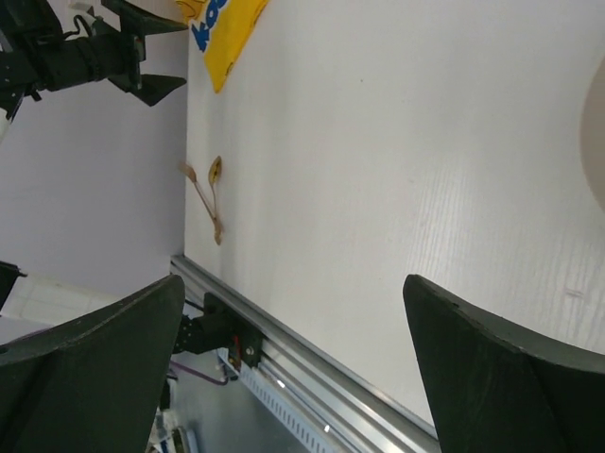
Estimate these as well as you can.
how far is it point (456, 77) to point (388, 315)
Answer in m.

0.242m

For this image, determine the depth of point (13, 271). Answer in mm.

It's 452mm away.

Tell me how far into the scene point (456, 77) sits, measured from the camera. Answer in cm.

Point (456, 77) sits about 31.7cm away.

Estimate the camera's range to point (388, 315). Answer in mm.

About 399mm from the camera.

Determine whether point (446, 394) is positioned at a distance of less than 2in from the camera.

no

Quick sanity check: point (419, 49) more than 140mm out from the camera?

yes

